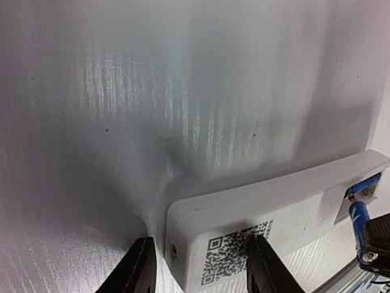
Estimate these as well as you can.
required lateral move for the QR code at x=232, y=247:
right
